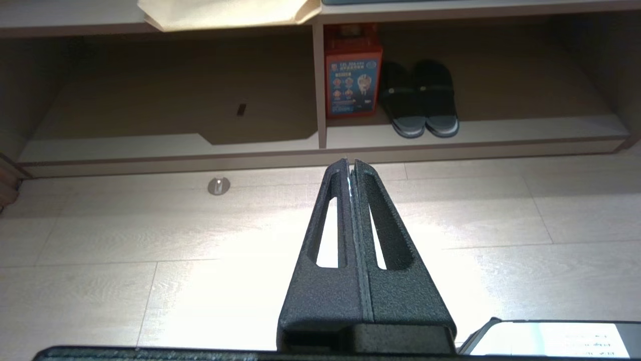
Q1. Quick one: depth of pixel (x=95, y=295)? Roughly is fine. Say it as you would aloud.
A1. seventy-two centimetres

Q2. From the viewpoint of this shot, is the red box under 200 centimetres away?
A2. yes

Q3. Could you work out the distance between pixel (x=232, y=73) and pixel (x=270, y=258)? Roughly is fine. Say it as you would aloud.
A3. fifty-seven centimetres

Q4. Guess how far the shoe shelf at (x=470, y=134) is from the lens. Roughly is fine. Say it as you would aloud.
A4. eighty-three centimetres

